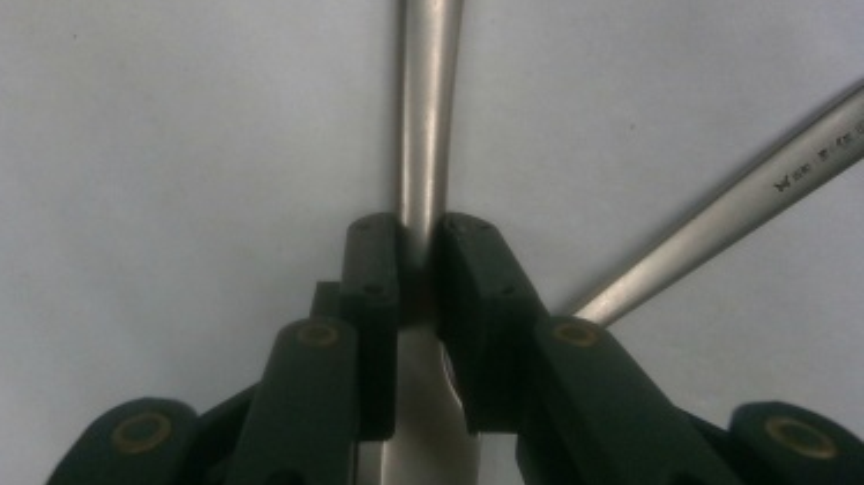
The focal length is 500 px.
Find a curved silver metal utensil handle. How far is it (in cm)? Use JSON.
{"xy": [821, 151], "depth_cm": 10.6}
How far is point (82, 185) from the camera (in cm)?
10.7
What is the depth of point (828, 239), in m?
0.11
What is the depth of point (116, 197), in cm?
10.7
